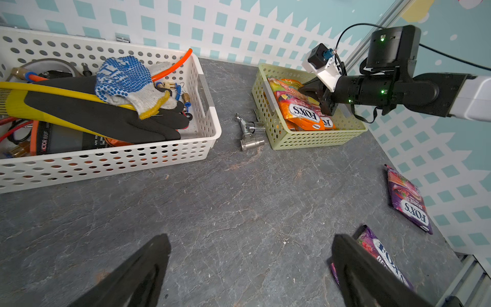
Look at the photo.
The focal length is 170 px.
Relative to the gripper, how far over to the left or right is the basket at (144, 159)? Report lengths in centimetres.

15.9 cm to the left, roughly.

How far should I advance the hand so its fingertips are level with the basket at (144, 159)? Report lengths in centimetres.

Around 16.5 cm forward.

